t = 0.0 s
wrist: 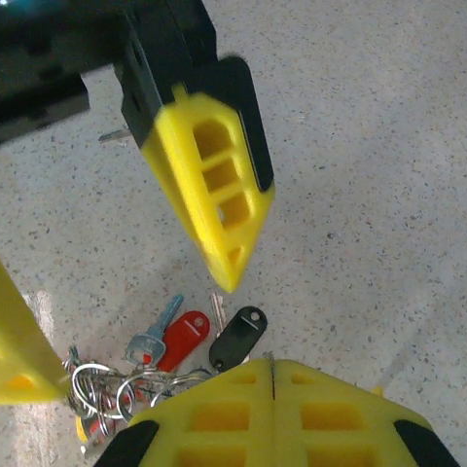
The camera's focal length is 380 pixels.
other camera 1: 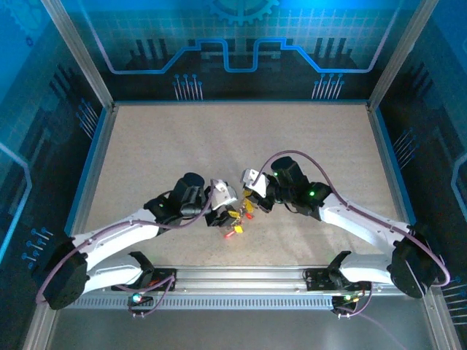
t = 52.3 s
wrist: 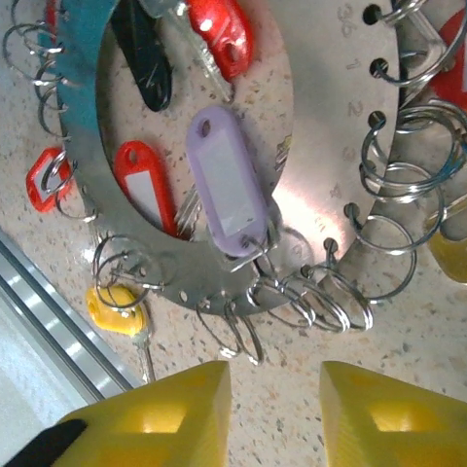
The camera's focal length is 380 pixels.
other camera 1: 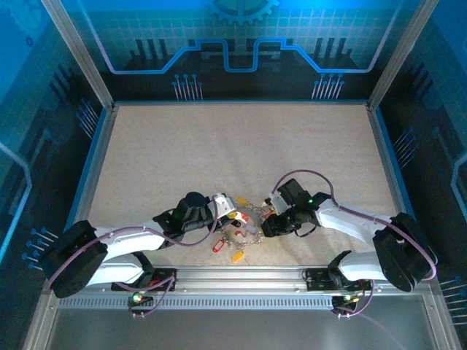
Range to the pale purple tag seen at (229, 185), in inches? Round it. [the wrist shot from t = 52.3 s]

5 inches

